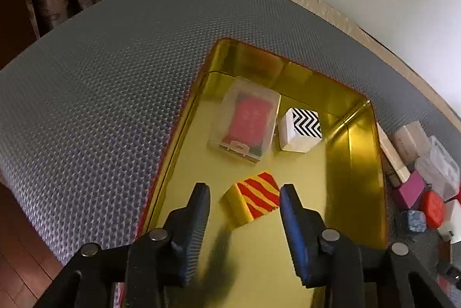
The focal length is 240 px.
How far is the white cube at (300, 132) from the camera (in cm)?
21.8
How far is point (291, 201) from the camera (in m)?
0.097
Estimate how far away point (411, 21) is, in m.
0.370
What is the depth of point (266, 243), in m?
0.176
